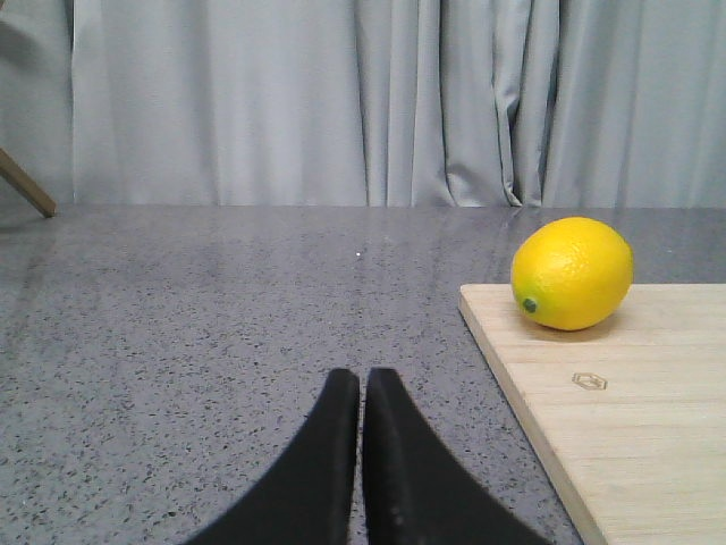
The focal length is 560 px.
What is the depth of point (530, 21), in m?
0.670
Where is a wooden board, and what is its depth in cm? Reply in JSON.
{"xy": [635, 421], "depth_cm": 26.6}
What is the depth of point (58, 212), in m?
0.682
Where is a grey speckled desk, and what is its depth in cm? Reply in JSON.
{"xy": [228, 319], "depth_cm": 40.7}
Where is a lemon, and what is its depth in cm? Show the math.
Position in the image: (573, 274)
Endpoints: (512, 274), (632, 274)
Span in pixels = 632 - 512 = 120 px
Actual span ~ 7.1 cm
Depth = focal length * actual span / span in pixels = 560 * 7.1 / 120 = 33.1 cm
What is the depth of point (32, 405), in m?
0.303
